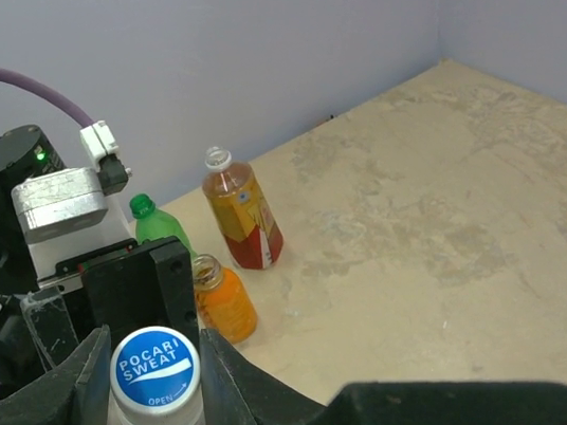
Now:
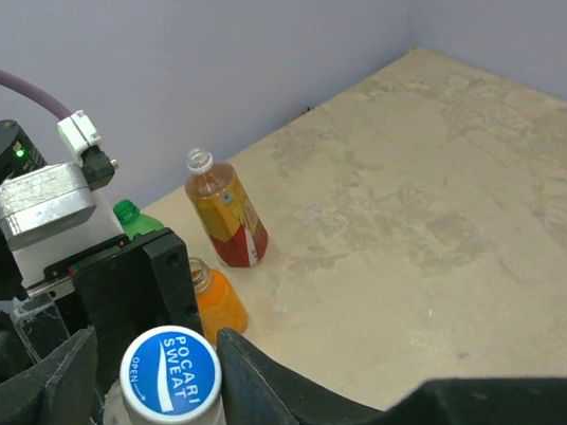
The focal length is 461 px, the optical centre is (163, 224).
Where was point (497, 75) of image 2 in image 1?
[529, 90]
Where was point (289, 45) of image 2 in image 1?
[315, 52]
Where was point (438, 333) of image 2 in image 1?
[452, 345]
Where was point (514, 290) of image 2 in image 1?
[534, 306]
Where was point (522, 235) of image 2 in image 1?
[545, 251]
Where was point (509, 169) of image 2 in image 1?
[535, 184]
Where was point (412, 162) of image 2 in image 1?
[434, 173]
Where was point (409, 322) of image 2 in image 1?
[422, 333]
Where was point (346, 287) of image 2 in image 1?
[359, 294]
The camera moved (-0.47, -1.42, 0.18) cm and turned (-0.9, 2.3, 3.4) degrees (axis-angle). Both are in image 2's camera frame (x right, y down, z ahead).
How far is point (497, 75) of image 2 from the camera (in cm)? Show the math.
In image 1: (529, 90)
Lens distortion: too large to triangulate
Depth ≈ 66.4 cm
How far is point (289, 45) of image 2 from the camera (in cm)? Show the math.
In image 1: (315, 52)
Lens distortion: small
Without the rotation = (315, 52) rotated by (0.9, -2.3, -3.4) degrees = (285, 38)
Shift in y = 38 − 45 = -7 px, too small to triangulate
Depth ≈ 75.3 cm
